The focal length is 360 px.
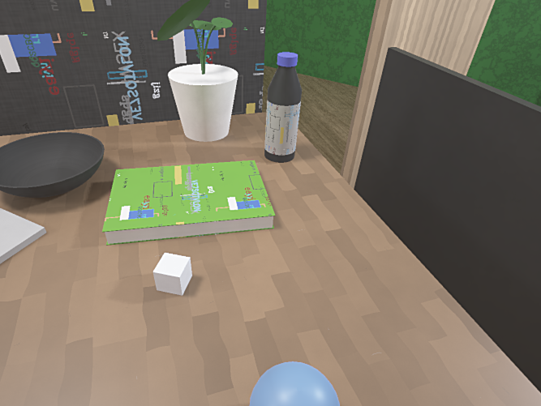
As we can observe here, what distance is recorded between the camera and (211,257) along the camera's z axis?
427 mm

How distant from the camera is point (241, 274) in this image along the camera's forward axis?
408mm

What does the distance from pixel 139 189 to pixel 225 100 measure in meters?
0.236

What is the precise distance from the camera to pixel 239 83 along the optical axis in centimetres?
92.1

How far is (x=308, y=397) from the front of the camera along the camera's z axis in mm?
236

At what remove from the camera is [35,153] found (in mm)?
559

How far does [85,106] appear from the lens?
828 millimetres

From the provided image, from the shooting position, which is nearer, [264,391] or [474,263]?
[264,391]

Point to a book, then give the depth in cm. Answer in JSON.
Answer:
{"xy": [186, 202], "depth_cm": 47.6}

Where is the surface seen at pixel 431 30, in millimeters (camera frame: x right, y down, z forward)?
(627, -673, 1446)

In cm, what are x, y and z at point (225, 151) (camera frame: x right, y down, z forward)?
(-8.1, -9.2, 64.3)

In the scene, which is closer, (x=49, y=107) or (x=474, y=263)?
(x=474, y=263)

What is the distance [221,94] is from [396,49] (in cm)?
43.5

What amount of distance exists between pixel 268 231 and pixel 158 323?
18.5cm

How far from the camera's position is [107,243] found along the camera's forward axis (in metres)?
0.433

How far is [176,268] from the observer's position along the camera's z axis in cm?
36.9

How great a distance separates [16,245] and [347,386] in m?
0.400

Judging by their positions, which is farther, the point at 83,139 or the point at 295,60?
the point at 83,139

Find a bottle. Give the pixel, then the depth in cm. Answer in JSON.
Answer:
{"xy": [283, 110], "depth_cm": 56.6}
